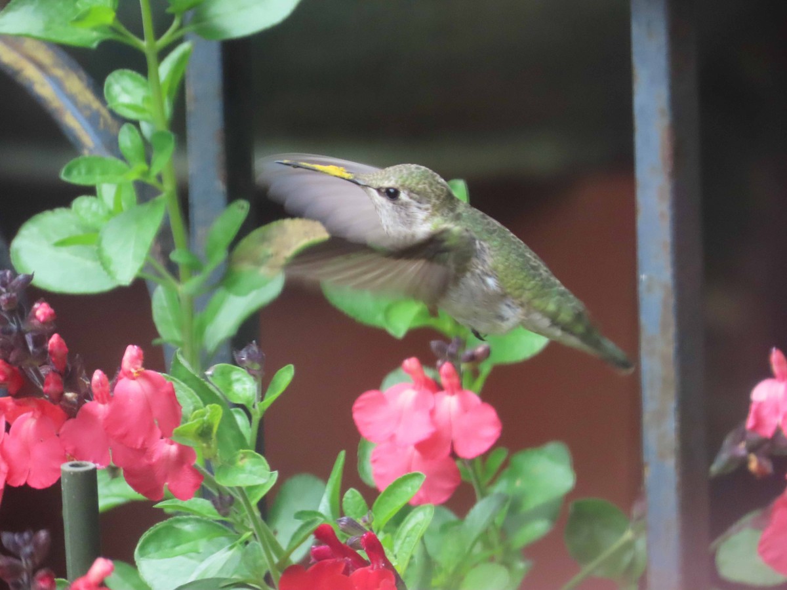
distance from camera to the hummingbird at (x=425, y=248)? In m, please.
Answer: 0.28 m
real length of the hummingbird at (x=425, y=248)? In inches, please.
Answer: 4 in
